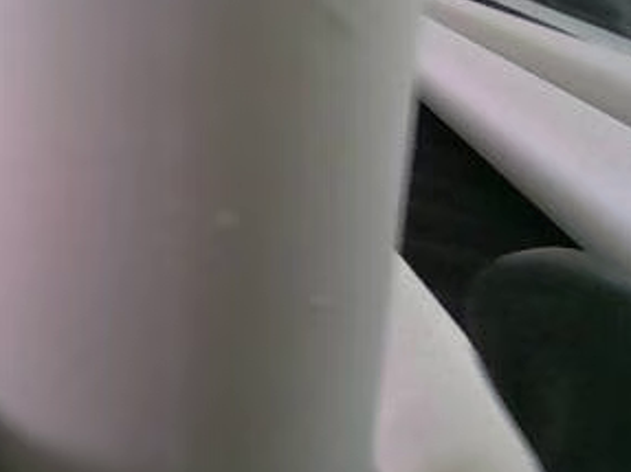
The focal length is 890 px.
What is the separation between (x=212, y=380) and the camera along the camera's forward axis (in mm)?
64

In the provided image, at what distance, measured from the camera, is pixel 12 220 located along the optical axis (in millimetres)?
62

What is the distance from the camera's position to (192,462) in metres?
0.066

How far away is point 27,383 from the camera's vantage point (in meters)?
0.066

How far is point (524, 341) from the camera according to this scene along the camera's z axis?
0.282 ft

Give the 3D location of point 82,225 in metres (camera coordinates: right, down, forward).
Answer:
(-0.016, -0.001, 0.060)

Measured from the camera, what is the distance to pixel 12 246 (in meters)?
0.063

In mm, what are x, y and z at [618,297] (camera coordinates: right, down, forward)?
(27, 6, 86)

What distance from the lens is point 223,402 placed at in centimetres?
6.5

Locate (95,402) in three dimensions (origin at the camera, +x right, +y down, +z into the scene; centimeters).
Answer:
(-1.6, 1.2, 6.4)

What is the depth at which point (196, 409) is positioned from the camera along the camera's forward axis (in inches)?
2.54

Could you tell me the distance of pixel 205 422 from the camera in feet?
0.213
